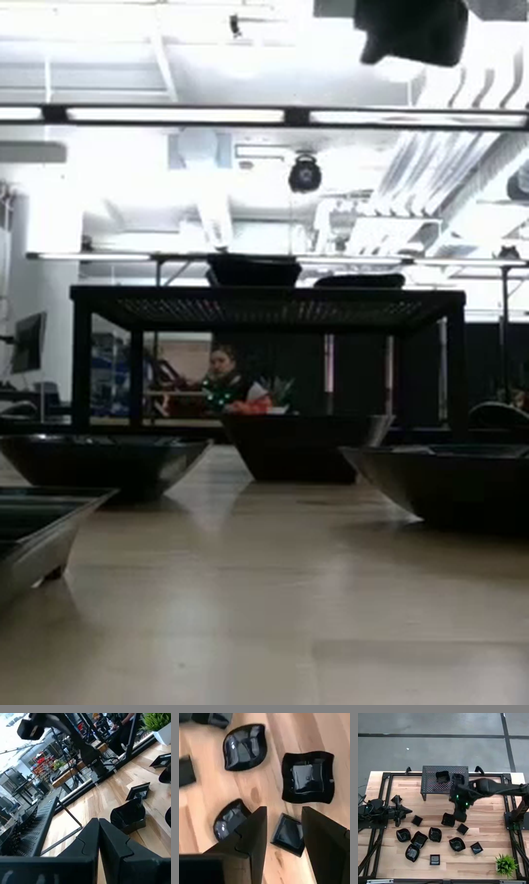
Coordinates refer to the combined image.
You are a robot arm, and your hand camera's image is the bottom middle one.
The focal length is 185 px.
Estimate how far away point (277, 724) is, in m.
0.365
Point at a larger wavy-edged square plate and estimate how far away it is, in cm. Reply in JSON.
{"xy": [308, 777], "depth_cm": 33.0}
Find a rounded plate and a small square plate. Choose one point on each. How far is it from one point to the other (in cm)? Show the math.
Rounded plate: pixel (230, 820), depth ≈ 35.7 cm
Small square plate: pixel (288, 832), depth ≈ 35.2 cm
Gap across the image ≈ 11.3 cm
Depth gap = 35.7 − 35.2 = 0.5 cm
Distance = √(gap across the image² + depth gap²) = √(11.3² + 0.5²) = 11.3 cm
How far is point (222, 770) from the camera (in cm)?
38.9
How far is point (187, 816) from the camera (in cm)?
40.5
